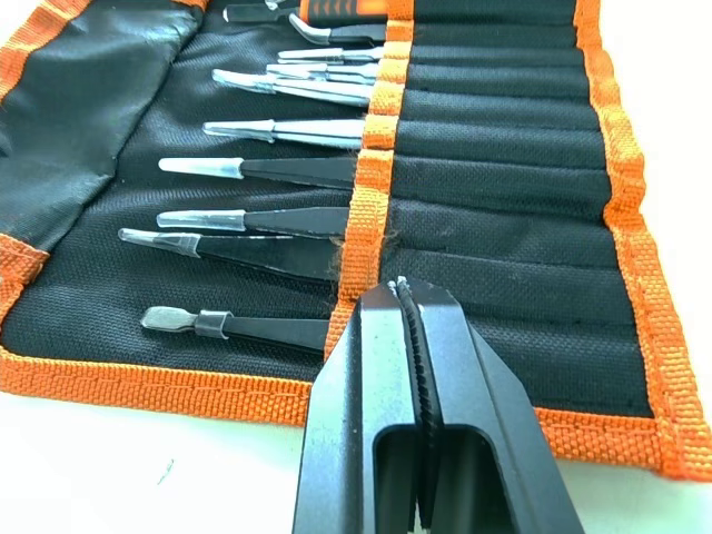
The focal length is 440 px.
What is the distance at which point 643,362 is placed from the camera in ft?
0.306

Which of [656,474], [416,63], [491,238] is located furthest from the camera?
[416,63]

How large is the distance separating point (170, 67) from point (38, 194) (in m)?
0.073

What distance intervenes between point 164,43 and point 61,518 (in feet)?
0.552

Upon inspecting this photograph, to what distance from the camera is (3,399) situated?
10.1 centimetres

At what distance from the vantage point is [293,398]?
94mm

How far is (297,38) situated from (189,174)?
80 millimetres

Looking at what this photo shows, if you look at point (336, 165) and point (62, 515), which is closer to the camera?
point (62, 515)

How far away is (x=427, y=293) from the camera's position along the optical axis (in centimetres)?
8.7

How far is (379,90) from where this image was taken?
0.143m

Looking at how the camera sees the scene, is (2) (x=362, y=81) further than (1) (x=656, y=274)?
Yes

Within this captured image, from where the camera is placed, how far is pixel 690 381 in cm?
9.1

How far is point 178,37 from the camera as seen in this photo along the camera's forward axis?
0.591 feet

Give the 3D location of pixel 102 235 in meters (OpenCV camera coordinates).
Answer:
(-0.072, -0.008, 0.122)

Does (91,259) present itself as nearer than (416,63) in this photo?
Yes

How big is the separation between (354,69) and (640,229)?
0.340ft

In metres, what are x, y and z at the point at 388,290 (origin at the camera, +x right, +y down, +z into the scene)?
(0.007, 0.006, 0.092)

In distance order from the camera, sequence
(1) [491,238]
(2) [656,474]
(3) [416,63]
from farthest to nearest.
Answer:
(3) [416,63] > (1) [491,238] > (2) [656,474]

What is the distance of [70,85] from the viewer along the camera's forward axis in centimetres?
16.1

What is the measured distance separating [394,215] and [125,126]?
0.336ft

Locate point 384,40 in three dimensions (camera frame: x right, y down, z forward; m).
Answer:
(0.010, -0.087, 0.166)

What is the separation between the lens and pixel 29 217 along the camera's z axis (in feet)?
0.413

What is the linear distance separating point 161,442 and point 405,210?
8.1 centimetres
